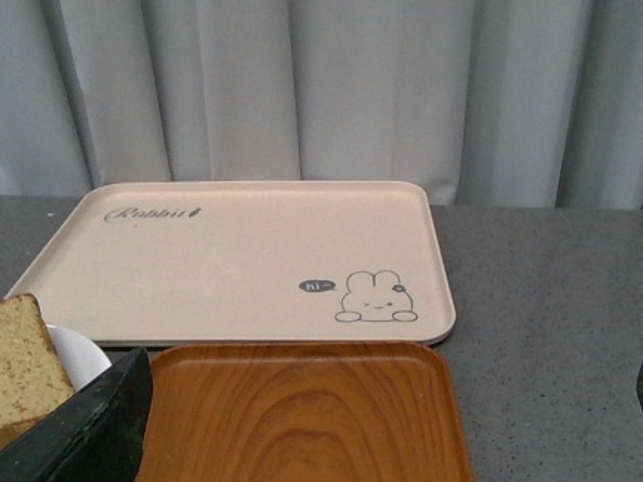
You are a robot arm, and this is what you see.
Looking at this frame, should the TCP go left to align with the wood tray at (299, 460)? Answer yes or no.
yes
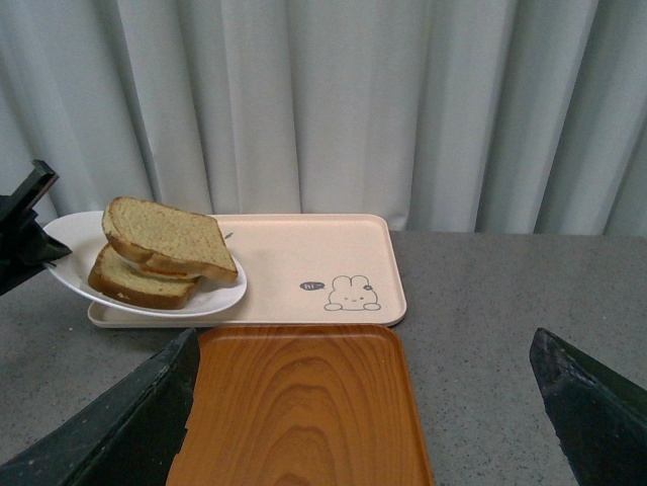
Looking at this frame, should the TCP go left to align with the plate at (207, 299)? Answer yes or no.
yes
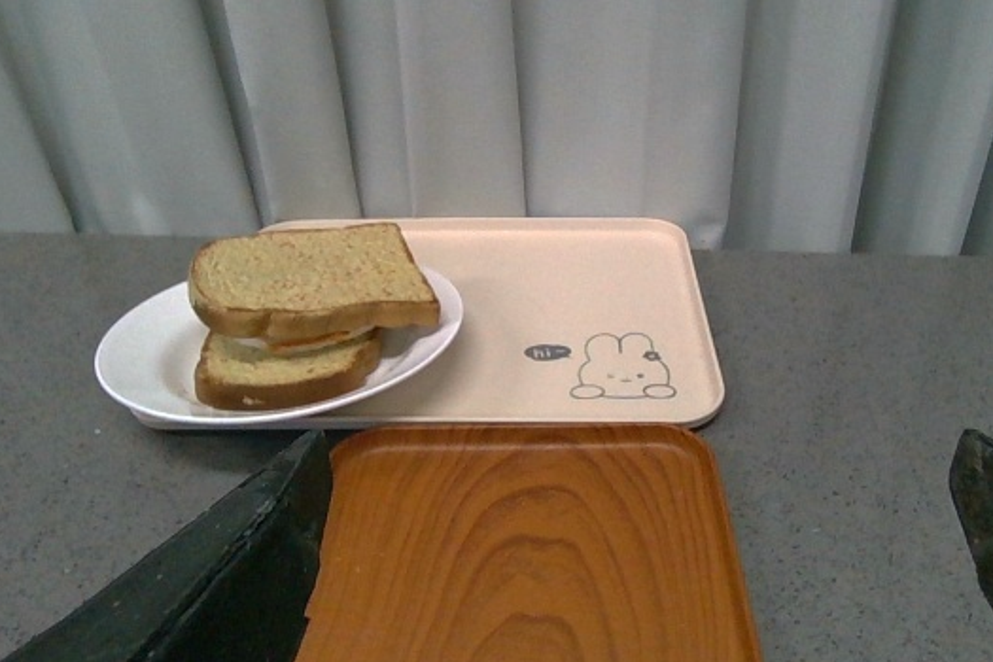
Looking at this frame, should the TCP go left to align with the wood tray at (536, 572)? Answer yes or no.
yes
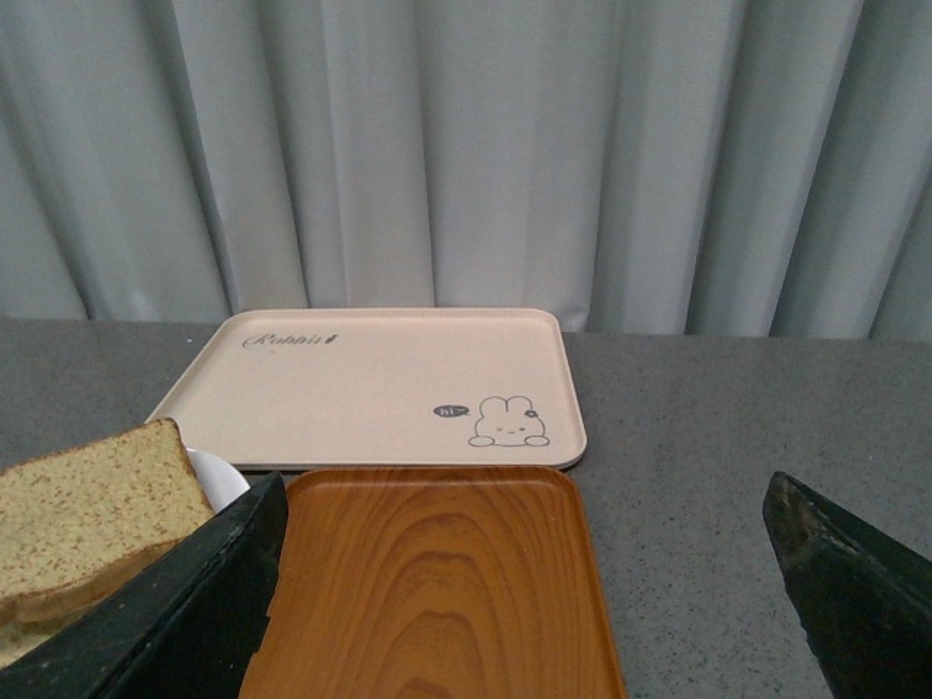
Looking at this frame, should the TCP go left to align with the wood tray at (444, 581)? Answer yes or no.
yes
